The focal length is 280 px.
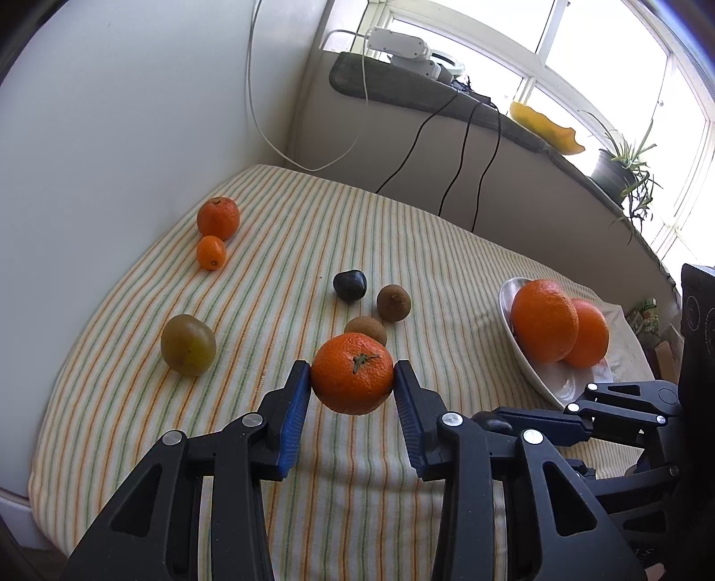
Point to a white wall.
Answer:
[112, 134]

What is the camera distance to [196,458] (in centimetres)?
6.1

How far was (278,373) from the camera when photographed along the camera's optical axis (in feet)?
0.49

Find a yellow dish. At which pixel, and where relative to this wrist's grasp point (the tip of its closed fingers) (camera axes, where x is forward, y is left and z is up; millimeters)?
(545, 128), offset (238, -386, 371)

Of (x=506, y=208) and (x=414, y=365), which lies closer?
(x=414, y=365)

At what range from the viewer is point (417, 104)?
37.8 cm

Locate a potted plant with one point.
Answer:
[621, 168]

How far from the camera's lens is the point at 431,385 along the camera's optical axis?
172 mm

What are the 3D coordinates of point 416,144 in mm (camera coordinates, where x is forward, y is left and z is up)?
(422, -111, 267)

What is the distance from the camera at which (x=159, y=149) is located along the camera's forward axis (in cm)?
15.2

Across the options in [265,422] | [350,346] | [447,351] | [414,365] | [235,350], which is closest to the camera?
[265,422]

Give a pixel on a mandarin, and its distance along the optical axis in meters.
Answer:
(352, 373), 0.104 meters

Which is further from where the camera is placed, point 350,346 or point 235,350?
point 235,350

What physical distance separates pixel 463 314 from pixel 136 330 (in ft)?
0.85

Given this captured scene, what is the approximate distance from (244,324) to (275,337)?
0.02m

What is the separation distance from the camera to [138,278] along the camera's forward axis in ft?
0.53

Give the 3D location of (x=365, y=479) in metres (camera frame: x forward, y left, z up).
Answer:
(0.118, -0.006, -0.093)

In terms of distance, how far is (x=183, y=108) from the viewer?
0.15 metres

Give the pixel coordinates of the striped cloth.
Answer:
[317, 491]

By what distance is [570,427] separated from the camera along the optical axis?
93mm

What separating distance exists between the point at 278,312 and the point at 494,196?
485 millimetres

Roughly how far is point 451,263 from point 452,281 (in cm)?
2.8
